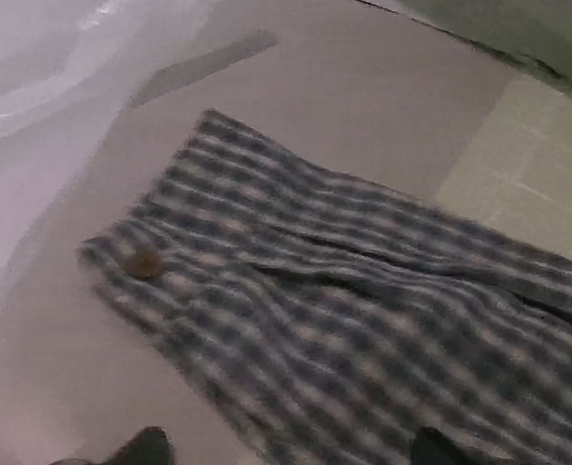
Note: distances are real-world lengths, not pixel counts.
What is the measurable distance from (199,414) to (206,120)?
136mm

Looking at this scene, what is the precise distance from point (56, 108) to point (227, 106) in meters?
0.08

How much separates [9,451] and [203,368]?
0.07 m

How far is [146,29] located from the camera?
0.26 metres

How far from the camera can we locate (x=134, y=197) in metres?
0.21

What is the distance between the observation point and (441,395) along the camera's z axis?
155mm

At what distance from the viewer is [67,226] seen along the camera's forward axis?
0.661ft

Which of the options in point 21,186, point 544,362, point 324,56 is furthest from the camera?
point 324,56

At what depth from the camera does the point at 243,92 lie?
258 millimetres

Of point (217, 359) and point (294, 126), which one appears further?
point (294, 126)

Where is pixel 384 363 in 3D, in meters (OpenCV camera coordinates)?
(0.030, 0.039, 0.162)

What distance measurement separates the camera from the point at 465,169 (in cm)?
22.2

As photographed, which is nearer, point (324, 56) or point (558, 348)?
point (558, 348)

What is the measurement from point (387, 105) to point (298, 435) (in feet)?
0.54

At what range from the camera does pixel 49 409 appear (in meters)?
0.15

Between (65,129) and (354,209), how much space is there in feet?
0.45

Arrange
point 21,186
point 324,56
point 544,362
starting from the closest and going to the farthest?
point 544,362, point 21,186, point 324,56

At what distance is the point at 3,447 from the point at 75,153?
0.13 m

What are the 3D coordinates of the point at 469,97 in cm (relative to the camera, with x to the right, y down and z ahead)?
(9.1, -6.9, 25.9)

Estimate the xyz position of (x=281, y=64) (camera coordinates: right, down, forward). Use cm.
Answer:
(-0.2, -8.7, 27.5)

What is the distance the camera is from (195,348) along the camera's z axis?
0.17 m

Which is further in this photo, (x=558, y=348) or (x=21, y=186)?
(x=21, y=186)

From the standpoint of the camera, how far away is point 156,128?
0.790 feet
